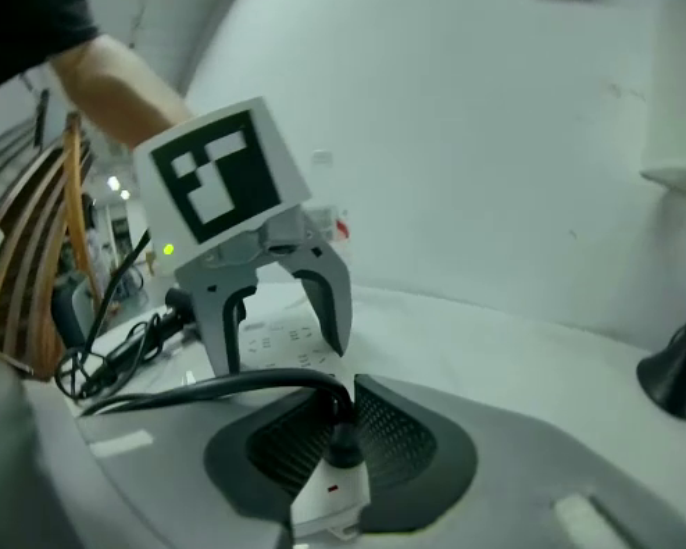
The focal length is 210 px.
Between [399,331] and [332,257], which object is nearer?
[332,257]

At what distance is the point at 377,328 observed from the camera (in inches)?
10.32

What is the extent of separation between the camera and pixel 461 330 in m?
0.237

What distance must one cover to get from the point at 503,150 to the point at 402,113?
164mm

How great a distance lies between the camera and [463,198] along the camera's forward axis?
0.848ft

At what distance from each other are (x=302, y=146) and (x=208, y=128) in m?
0.419

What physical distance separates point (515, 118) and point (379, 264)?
311 millimetres

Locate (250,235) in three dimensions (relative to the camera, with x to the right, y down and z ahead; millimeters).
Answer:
(-64, -27, 138)

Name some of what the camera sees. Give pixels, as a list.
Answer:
- limp cord [213, 389]
- plug [345, 453]

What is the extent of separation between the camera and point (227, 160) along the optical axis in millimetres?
104

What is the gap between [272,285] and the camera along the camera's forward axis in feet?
1.429

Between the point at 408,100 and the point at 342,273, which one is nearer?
the point at 342,273

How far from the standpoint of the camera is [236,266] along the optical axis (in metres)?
0.140

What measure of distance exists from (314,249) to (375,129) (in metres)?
0.282

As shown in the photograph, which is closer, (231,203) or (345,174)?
(231,203)

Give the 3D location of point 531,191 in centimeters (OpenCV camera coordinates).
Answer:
(23.1, -10.3, 19.5)

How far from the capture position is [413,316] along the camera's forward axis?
0.924 ft

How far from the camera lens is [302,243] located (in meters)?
0.161
